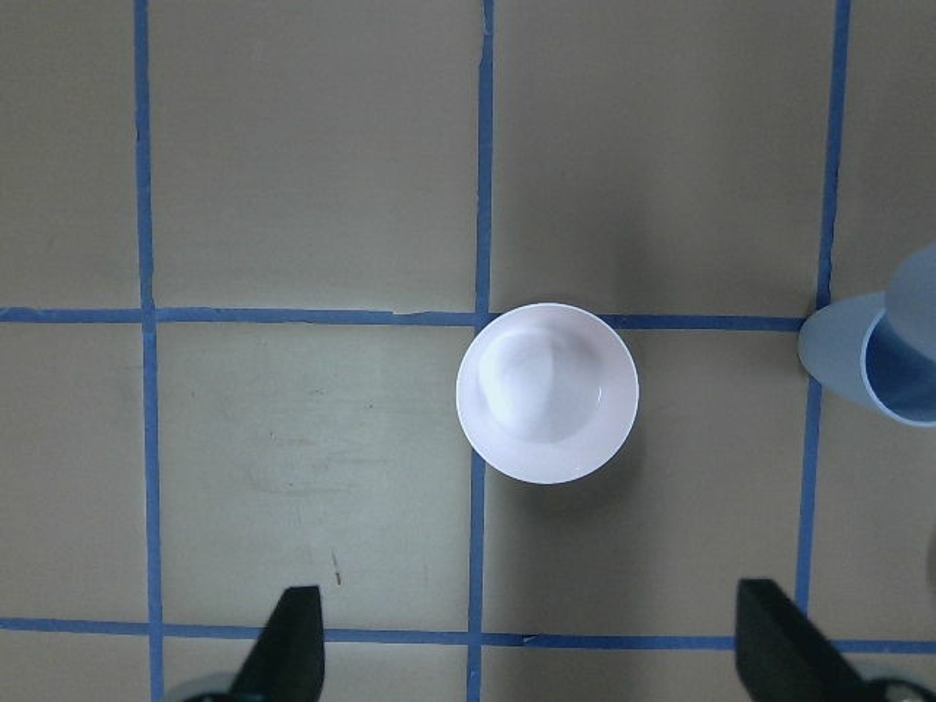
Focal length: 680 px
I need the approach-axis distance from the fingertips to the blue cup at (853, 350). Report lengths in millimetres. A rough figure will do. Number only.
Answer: 235
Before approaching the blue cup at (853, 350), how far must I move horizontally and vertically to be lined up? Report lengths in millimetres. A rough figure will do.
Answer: right by 208 / up by 35
